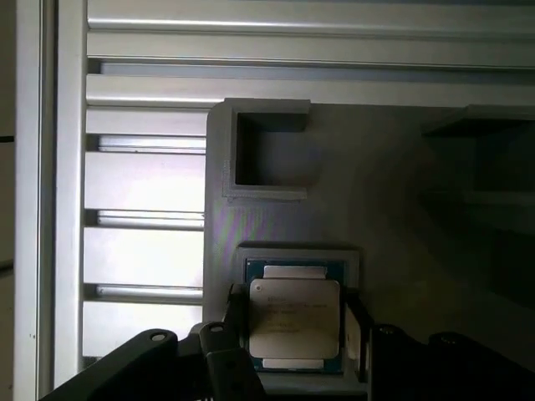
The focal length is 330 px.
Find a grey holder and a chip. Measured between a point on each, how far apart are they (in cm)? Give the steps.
Grey holder: pixel (394, 183), depth ≈ 16.4 cm
Chip: pixel (295, 316), depth ≈ 15.3 cm
Difference across the image ≈ 8.0 cm
Depth difference = 16.4 - 15.3 = 1.1 cm
Straight-line distance = sqrt(difference across the image^2 + depth difference^2) = sqrt(8.0^2 + 1.1^2) = 8.1 cm
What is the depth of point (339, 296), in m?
0.155
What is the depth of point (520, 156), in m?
0.134
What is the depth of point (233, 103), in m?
0.128
